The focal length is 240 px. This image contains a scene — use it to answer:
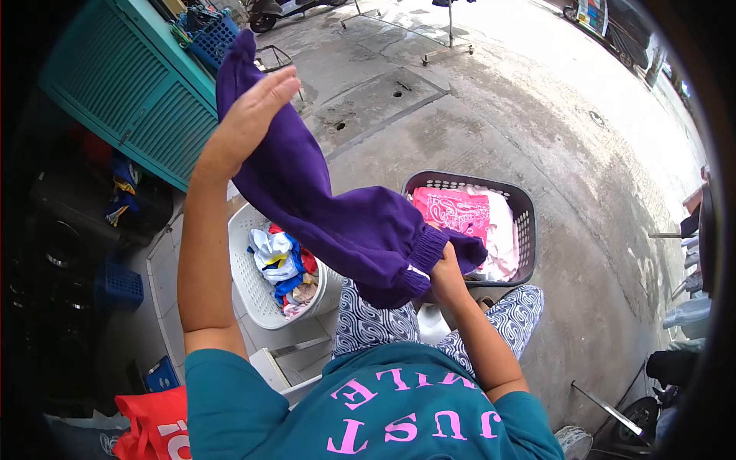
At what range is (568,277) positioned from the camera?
815mm

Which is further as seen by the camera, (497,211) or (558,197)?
(558,197)

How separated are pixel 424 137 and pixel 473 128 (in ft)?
1.09

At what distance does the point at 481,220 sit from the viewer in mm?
620

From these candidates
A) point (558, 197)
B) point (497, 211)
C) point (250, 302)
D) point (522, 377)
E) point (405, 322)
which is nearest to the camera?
point (522, 377)

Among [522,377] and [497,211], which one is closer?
[522,377]

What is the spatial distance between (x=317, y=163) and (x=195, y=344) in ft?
0.82

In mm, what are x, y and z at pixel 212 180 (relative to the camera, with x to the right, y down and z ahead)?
(-132, -54, 178)

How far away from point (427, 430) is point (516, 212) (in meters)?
0.73

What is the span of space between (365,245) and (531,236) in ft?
1.93

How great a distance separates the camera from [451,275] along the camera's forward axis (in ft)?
0.93

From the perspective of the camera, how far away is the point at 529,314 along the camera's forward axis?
430 millimetres

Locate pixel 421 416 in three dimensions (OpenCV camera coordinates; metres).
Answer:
(0.069, 0.195, 0.199)

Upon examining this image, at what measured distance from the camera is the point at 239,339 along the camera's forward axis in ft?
0.86

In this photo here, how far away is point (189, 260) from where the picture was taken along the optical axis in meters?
0.19

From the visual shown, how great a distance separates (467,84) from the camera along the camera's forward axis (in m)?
1.32

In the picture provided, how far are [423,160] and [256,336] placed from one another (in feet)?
4.17

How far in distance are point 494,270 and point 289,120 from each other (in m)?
0.64

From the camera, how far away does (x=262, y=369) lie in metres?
0.51

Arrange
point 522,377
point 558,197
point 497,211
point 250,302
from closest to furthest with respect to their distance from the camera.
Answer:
point 522,377 → point 497,211 → point 250,302 → point 558,197

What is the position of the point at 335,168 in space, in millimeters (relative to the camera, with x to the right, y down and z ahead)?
(-126, -384, 1236)

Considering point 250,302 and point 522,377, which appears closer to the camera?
point 522,377

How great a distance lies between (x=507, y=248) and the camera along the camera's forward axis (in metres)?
0.62
